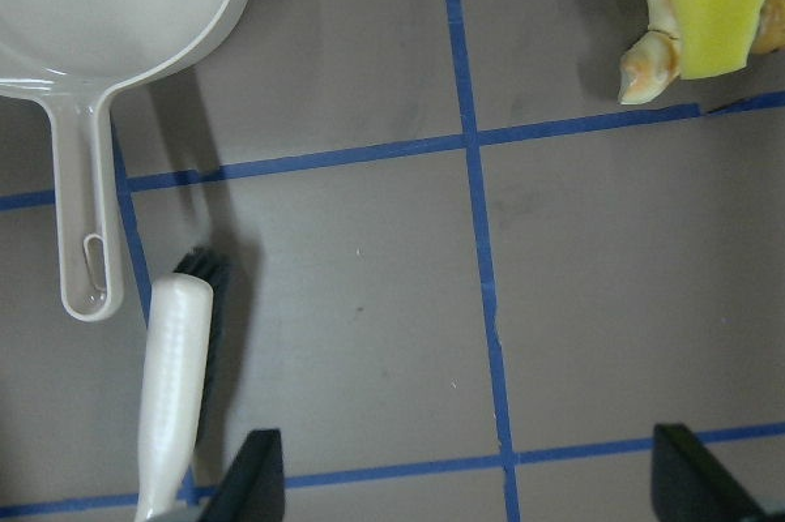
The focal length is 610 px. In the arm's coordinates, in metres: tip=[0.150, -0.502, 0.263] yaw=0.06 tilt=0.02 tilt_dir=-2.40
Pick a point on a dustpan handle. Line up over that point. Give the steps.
Dustpan handle: pixel (82, 146)
Going straight down, the gripper lands at: (447, 261)
Offset right in the picture: about -0.210 m
Offset up in the picture: about 0.085 m
Picture right, in the arm's axes = (cos(yaw), sin(yaw)) = (cos(0.06), sin(0.06)) = (0.998, 0.060)
Picture up, in the arm's axes = (-sin(yaw), cos(yaw)) = (-0.060, 0.998)
Move = offset right * picture right + offset up * picture up = -0.210 * (0.998, 0.060) + 0.085 * (-0.060, 0.998) = (-0.215, 0.072) m
New position = tip + move = (0.150, -0.502) + (-0.215, 0.072) = (-0.065, -0.430) m
Distance to move = sqrt((-0.215)^2 + 0.072^2) = 0.227 m
Lined up before moving (within 0.02 m)? 0.227 >= 0.02, so no
